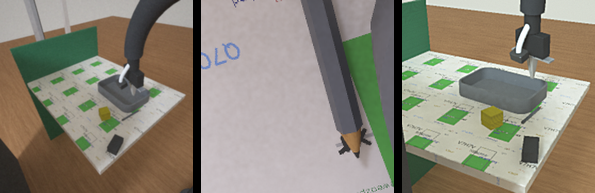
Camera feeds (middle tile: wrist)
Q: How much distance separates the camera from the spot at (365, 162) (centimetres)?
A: Maybe 22.8 centimetres.
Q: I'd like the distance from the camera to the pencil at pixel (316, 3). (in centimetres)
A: I'd say 18.9 centimetres.
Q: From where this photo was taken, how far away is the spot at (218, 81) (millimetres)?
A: That's 216 millimetres.
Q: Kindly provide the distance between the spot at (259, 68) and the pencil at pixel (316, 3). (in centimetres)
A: Somewhere around 3.8 centimetres.
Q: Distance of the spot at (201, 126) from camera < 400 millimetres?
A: yes
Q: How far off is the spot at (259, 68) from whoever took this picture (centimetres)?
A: The depth is 21.2 centimetres.
